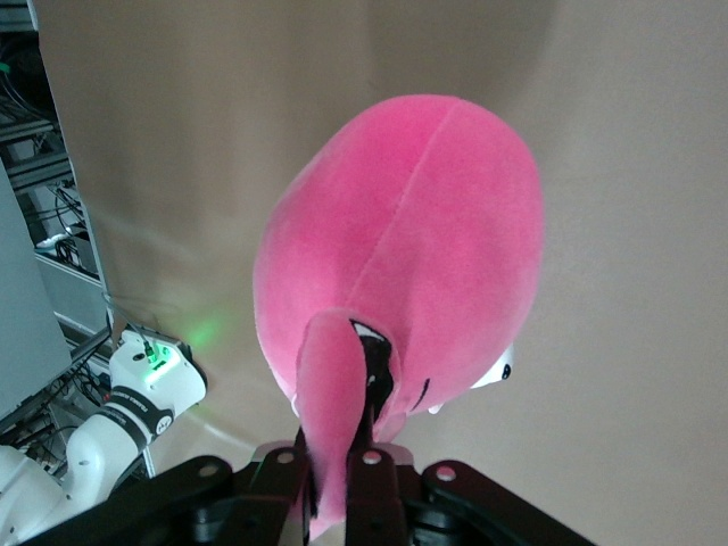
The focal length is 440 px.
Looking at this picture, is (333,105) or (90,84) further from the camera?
(90,84)

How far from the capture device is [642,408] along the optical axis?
523 millimetres

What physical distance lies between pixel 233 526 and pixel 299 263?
4.15 inches

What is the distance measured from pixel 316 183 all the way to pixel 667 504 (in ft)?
2.179

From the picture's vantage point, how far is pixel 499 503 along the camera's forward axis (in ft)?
0.328

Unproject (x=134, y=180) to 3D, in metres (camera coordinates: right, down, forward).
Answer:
(-0.357, -0.150, 0.672)

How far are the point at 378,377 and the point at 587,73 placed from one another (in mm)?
357

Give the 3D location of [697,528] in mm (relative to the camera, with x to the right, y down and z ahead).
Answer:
(435, 330, 578)

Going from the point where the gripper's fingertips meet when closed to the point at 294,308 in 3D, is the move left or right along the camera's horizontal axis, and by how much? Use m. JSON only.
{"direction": "left", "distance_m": 0.019}

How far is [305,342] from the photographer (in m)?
0.146

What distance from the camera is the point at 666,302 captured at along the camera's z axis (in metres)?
0.448

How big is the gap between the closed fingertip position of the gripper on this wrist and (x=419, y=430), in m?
0.576

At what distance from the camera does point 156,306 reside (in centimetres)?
82.8

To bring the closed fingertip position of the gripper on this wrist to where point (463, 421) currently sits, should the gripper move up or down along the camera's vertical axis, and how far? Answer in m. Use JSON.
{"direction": "down", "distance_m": 0.150}

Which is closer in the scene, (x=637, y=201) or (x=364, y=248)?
(x=364, y=248)

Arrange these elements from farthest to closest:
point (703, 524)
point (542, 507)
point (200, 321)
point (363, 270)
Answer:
point (200, 321) → point (542, 507) → point (703, 524) → point (363, 270)

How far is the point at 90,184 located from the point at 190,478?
30.34 inches

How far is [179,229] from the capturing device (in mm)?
689

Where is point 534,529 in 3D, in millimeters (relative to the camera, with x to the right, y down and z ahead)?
(35, 53, 91)

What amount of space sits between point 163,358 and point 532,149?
2.454 ft

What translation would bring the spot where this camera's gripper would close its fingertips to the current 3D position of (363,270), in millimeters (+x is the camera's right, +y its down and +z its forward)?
(9, -65, 0)

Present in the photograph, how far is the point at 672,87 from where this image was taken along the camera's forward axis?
35.7 centimetres

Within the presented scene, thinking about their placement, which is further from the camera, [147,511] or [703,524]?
[703,524]

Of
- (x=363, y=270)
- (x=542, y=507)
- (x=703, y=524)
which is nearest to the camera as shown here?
(x=363, y=270)

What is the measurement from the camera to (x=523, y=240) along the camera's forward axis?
0.616 feet

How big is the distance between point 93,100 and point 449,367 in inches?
26.67

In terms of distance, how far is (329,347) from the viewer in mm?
142
